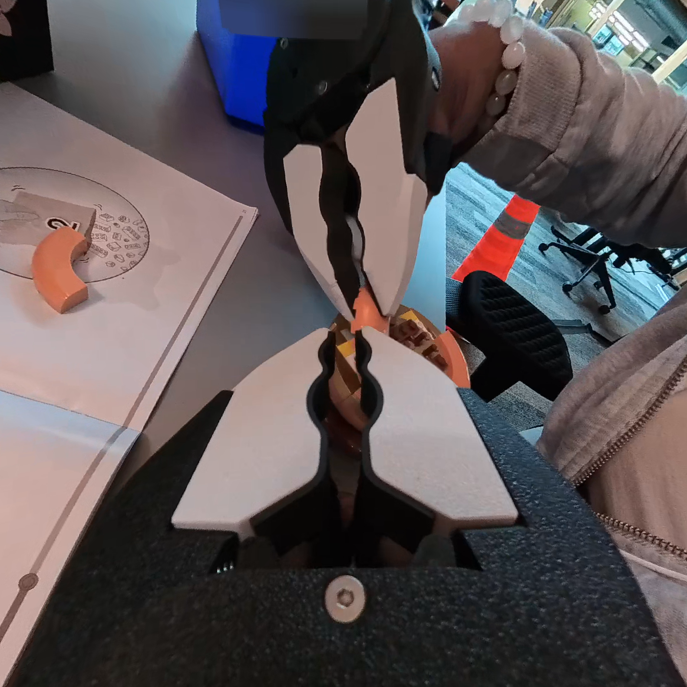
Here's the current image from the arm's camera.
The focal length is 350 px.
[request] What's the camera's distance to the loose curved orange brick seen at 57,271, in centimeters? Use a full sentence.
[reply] The camera is separated from the loose curved orange brick seen at 57,271 by 17.7 cm.
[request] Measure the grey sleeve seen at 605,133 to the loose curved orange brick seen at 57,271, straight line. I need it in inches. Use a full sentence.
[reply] The direct distance between the grey sleeve seen at 605,133 and the loose curved orange brick seen at 57,271 works out to 13.4 in.
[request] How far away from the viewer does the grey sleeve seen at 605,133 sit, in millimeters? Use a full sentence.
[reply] The grey sleeve seen at 605,133 lies at roughly 240 mm from the camera.
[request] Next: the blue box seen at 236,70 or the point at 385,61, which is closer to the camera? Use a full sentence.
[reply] Between the blue box seen at 236,70 and the point at 385,61, the one closer to the camera is the point at 385,61.
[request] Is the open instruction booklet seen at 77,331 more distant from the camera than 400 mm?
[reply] Nope.
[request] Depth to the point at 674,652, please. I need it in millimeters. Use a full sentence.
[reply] Along the camera's viewing axis, the point at 674,652 is 121 mm out.
